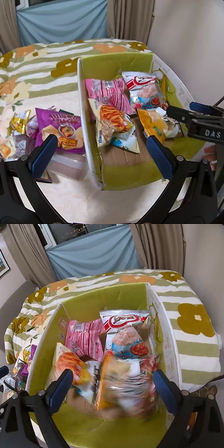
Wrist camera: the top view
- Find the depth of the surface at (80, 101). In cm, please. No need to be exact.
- Around 17 centimetres
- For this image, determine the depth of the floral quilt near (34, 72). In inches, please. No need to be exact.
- Around 25 inches
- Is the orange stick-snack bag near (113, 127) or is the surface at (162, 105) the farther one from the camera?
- The surface at (162, 105)
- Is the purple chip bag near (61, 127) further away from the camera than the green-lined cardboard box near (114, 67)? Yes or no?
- No
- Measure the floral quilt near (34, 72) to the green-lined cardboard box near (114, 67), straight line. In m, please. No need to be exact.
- Around 0.73 metres
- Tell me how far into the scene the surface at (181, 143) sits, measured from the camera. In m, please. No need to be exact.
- Around 0.23 metres
